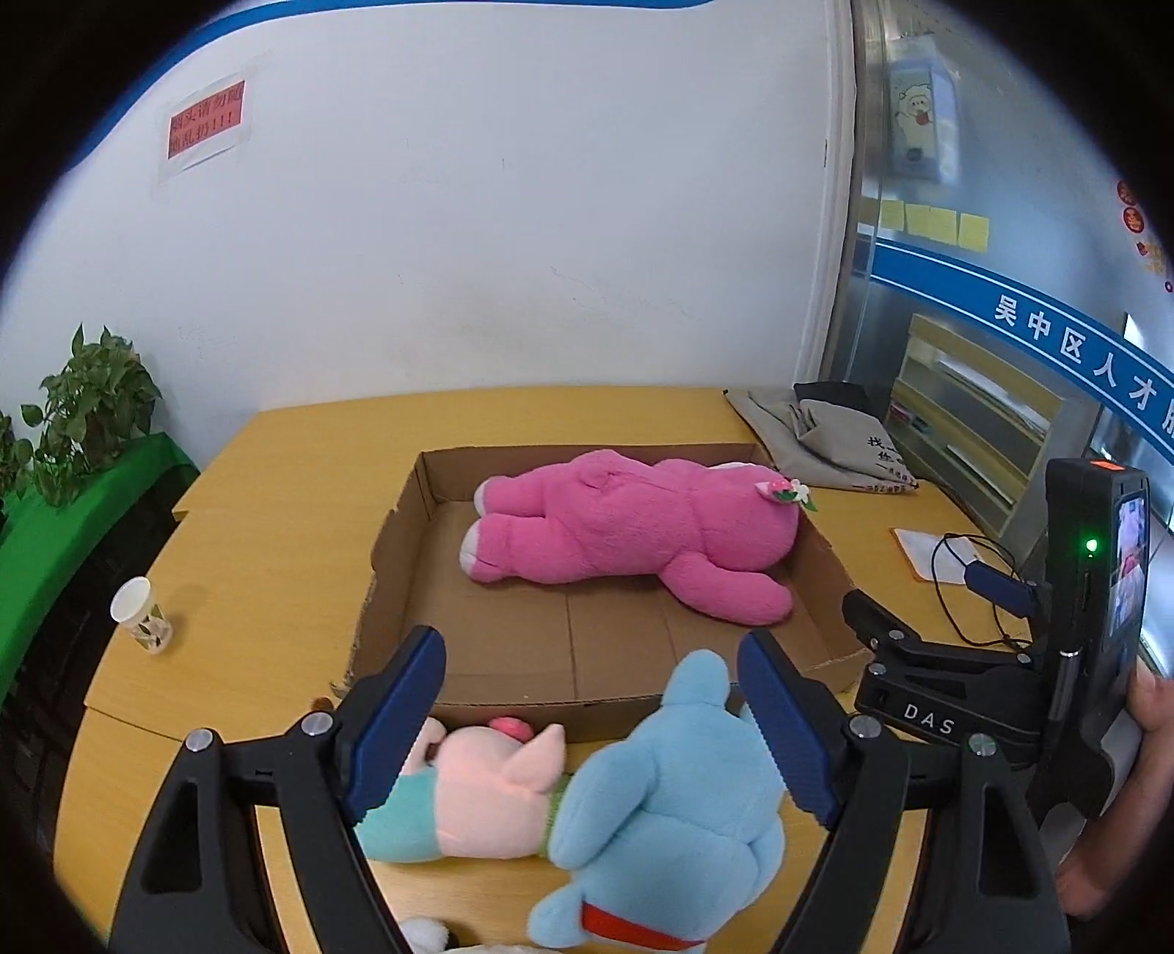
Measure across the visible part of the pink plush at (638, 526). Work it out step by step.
Actual size ~ 34.8 cm
Edges: (475, 500), (788, 551)
Size in the image = sqrt((788 - 475)**2 + (551 - 500)**2) = 317 px
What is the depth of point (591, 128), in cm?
61.7
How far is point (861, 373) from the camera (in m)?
0.920
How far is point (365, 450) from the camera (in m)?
0.687
